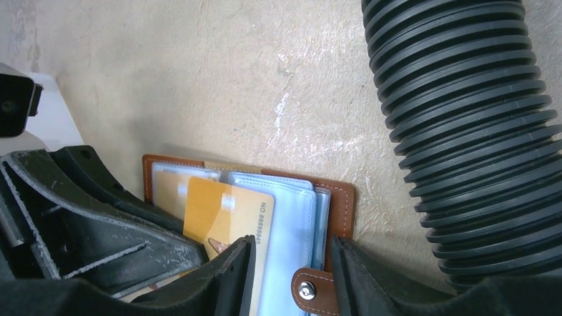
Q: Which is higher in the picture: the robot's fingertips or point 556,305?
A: the robot's fingertips
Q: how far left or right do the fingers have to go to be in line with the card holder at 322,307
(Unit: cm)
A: 1.4 cm to the right
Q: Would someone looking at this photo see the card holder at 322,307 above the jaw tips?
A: no
